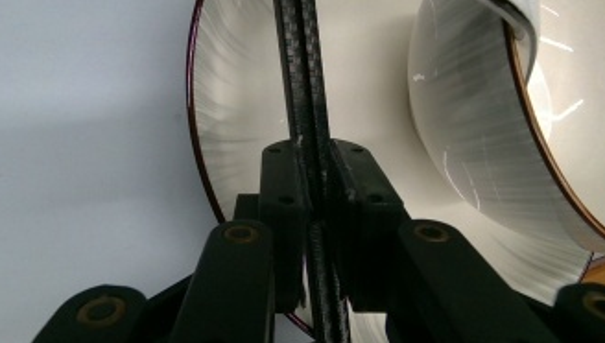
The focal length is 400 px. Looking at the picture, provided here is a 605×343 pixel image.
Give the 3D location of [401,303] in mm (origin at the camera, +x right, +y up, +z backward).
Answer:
(18, -24, -73)

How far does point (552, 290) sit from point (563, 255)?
0.015 meters

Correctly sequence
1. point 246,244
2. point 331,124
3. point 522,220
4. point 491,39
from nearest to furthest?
1. point 246,244
2. point 491,39
3. point 522,220
4. point 331,124

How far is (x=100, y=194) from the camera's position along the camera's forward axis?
0.121 meters

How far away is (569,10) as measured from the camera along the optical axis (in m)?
0.151

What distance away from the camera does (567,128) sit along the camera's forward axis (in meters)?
0.162

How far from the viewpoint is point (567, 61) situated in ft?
0.523

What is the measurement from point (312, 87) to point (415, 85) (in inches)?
1.76

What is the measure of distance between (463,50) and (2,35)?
5.17 inches

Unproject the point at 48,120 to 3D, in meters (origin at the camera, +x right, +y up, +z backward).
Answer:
(-0.077, 0.015, -0.117)

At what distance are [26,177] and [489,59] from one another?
0.425ft

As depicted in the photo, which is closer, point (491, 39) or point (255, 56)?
point (491, 39)

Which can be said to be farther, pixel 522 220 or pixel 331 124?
pixel 331 124

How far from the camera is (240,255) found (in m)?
0.065

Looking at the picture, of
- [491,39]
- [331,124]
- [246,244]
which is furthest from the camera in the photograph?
[331,124]

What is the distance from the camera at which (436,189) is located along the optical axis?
0.167 m

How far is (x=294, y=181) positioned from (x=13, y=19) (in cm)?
10.3

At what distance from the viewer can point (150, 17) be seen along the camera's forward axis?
5.25 inches

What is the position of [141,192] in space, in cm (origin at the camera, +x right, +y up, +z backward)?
(-5.2, -0.7, -12.6)

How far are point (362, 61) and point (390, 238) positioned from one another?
0.097 m

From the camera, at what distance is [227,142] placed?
12.2 cm

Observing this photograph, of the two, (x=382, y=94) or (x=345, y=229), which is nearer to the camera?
(x=345, y=229)

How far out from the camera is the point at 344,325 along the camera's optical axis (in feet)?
0.323
